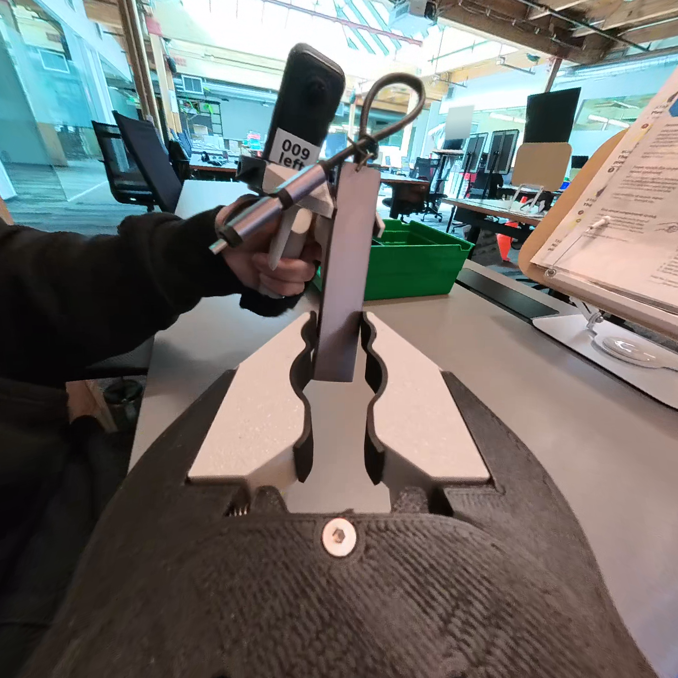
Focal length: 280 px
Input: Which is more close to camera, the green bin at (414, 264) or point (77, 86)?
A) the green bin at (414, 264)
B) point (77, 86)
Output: A
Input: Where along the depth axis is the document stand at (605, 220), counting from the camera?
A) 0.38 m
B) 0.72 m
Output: A
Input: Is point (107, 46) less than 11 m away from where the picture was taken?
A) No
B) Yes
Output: B
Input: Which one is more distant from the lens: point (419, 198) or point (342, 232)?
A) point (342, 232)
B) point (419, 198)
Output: B
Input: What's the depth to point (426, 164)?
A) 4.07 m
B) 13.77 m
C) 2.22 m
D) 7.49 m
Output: A
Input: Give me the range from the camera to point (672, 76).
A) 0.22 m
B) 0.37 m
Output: B
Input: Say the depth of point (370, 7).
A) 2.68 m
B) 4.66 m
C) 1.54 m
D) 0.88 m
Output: B
